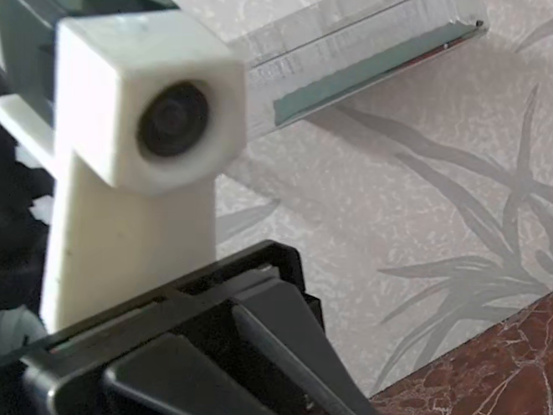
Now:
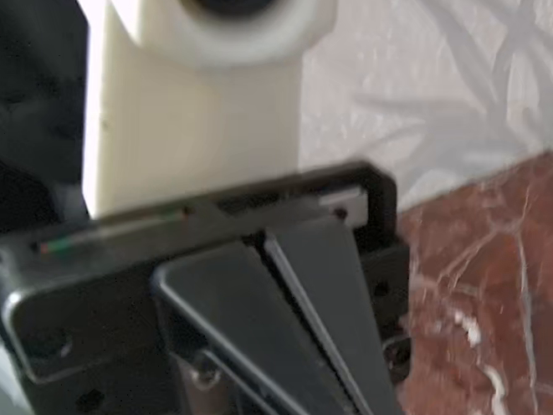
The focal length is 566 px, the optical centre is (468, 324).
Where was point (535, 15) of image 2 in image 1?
[533, 173]
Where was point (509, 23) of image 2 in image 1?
[510, 184]
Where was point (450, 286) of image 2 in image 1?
out of view
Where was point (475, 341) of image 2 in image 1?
out of view
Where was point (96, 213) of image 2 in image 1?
moved
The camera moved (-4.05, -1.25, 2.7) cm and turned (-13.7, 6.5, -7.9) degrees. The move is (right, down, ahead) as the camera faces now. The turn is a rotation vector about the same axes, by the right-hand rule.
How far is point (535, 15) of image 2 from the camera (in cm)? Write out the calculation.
Same point in image 1: (533, 173)
Lens distortion: small, but non-square pixels can throw off triangulation
Depth ≈ 68.5 cm
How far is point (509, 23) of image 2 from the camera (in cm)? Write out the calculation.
Same point in image 1: (510, 184)
Lens distortion: small, but non-square pixels can throw off triangulation
Depth ≈ 68.0 cm
